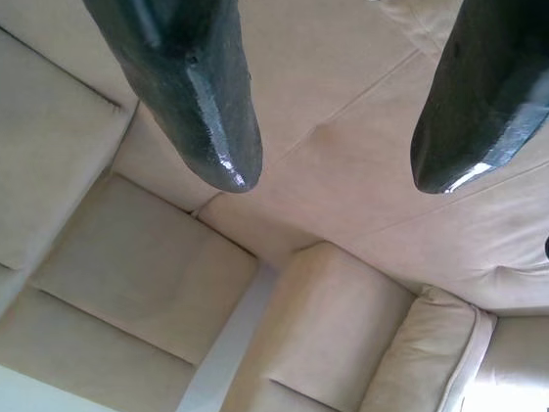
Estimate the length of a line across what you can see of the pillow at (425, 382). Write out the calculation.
Physical span ≈ 21.2 cm
Edge pixels: (382, 361), (461, 400)
Span in pixels = √((461 − 382)² + (400 − 361)²) = 88 px
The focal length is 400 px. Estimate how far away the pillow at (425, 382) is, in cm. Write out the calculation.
Distance from the camera = focal length × physical span ÷ span in pixels = 400 × 21.2 ÷ 88 = 96.4 cm
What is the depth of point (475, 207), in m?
0.788
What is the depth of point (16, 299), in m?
0.946
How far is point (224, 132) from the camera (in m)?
0.070
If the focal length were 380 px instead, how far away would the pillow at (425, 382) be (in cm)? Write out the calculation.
Distance from the camera = focal length × physical span ÷ span in pixels = 380 × 21.2 ÷ 88 = 91.5 cm
